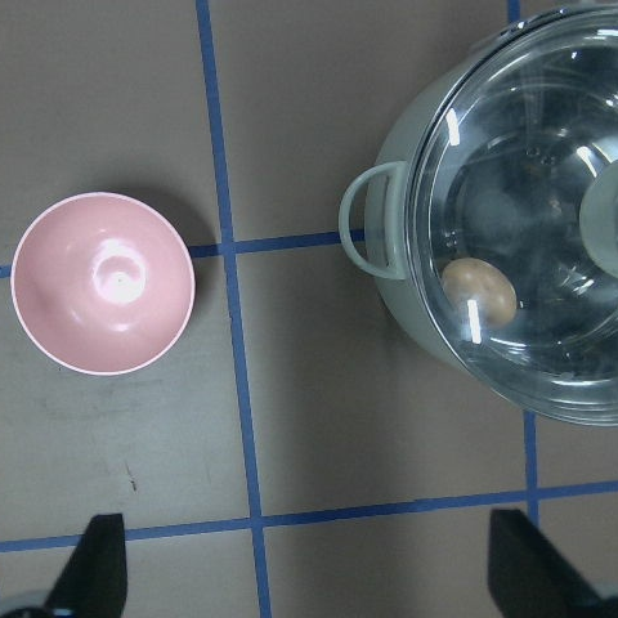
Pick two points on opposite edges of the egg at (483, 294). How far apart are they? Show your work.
Real span: about 5.8 cm
Edges: (450, 262), (510, 321)
Span in the image = sqrt((510 - 450)^2 + (321 - 262)^2) = 84 px
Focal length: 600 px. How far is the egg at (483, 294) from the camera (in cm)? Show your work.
Distance from the camera = focal length * real span / span in the image = 600 * 5.8 / 84 = 41.4 cm
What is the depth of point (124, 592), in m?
0.146
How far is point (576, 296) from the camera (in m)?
0.438
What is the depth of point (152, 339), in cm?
47.1
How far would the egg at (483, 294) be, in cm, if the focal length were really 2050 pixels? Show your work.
Distance from the camera = focal length * real span / span in the image = 2050 * 5.8 / 84 = 141.5 cm
